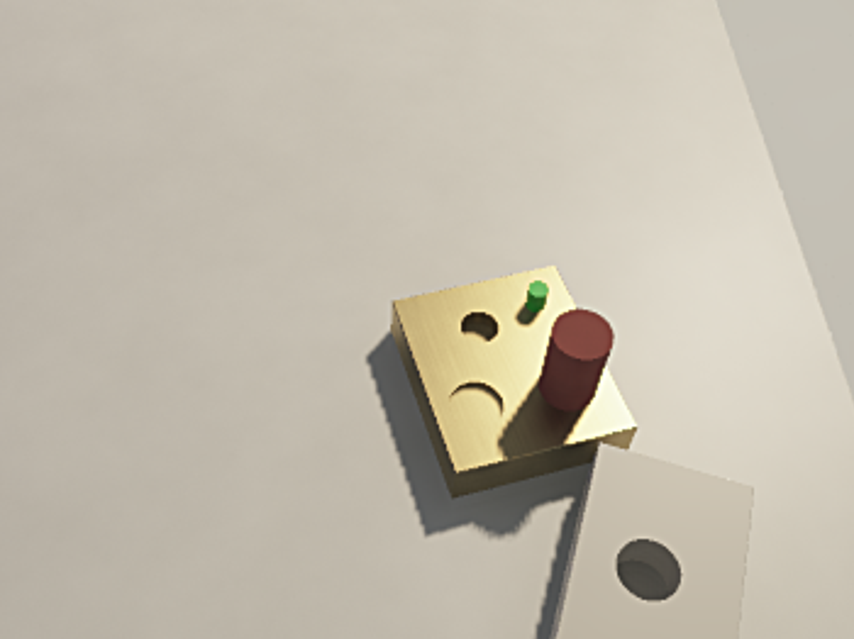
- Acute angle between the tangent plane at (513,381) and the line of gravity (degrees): 90
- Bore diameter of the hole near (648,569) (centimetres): 2.6
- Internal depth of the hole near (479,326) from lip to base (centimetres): 0.9
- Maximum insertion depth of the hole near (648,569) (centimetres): 2.1
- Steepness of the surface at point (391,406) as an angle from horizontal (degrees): 0
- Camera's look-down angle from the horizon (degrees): 53
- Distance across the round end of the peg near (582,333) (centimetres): 2.6
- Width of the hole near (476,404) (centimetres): 2.5
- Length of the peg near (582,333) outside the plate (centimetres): 4.1
